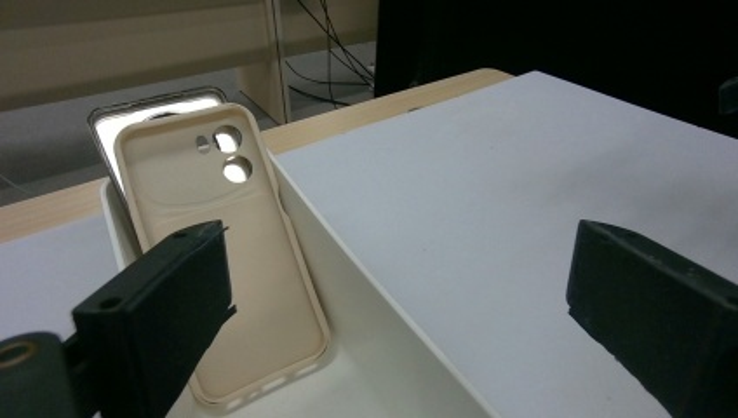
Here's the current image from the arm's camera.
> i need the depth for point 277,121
1858 mm
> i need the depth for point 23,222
364 mm
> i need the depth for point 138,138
223 mm
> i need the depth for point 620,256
79 mm
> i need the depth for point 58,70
1273 mm
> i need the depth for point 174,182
229 mm
